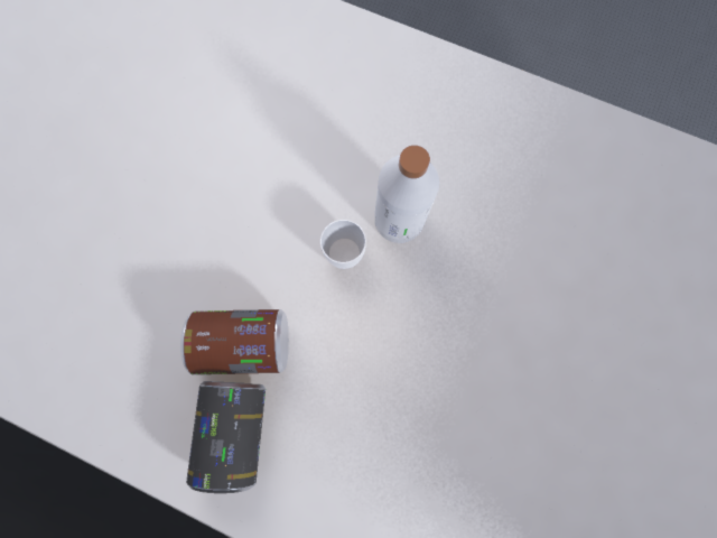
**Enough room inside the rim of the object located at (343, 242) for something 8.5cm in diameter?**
No

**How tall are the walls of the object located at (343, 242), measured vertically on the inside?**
Roughly 5.2cm

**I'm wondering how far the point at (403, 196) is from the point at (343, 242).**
Roughly 14.6cm

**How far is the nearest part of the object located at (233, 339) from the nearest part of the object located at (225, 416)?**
Roughly 0.7cm

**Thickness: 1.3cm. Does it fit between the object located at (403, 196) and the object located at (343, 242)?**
Yes

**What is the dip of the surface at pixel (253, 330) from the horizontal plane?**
Roughly 15 degrees

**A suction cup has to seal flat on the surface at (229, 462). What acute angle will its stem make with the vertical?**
Roughly 22 degrees

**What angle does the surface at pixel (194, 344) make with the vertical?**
Roughly 81 degrees

